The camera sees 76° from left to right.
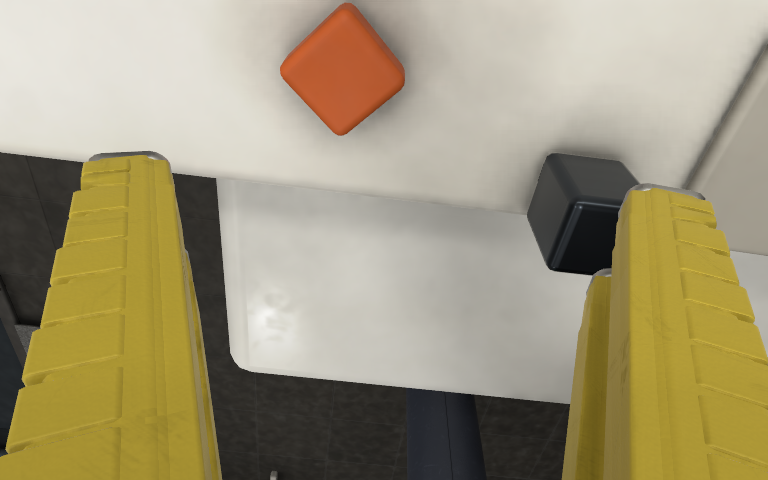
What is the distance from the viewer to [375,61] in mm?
248

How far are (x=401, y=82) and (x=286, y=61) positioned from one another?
0.060m

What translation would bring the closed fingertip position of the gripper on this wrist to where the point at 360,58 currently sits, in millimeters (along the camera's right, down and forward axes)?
(-15, -88, 100)

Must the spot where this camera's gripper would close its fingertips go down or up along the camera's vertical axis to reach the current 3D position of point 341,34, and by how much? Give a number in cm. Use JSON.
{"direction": "up", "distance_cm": 9.8}

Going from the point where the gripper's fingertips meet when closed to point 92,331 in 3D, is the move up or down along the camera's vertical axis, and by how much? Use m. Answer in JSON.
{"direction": "down", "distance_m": 0.017}

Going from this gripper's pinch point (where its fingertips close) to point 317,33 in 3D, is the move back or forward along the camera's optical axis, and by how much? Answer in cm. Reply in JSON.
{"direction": "forward", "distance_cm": 9.6}

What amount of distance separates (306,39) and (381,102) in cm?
4.9

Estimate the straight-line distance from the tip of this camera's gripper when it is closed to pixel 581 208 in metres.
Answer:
0.146

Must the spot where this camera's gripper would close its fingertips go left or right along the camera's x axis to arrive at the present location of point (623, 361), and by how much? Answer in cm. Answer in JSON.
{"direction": "right", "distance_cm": 3.8}

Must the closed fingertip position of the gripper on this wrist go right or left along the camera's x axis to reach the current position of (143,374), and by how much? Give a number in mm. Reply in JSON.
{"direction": "left", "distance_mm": 39}

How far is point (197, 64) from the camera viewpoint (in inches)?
10.95

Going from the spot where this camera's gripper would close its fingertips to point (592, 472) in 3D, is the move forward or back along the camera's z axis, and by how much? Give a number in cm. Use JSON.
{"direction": "back", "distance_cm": 4.9}

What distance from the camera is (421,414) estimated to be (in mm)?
987

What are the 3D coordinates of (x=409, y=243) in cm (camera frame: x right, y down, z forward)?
(2.3, 0.3, 44.3)

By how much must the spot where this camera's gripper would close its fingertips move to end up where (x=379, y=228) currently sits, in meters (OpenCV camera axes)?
(-0.008, -0.007, 0.288)

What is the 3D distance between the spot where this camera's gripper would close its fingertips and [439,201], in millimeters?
185

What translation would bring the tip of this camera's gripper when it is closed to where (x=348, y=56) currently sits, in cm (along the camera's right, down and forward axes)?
(-2.1, -8.9, 10.0)

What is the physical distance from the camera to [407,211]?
1.390 feet

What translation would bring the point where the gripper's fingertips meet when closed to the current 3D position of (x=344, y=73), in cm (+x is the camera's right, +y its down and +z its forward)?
(-2.4, -8.2, 10.5)

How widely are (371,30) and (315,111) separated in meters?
0.050
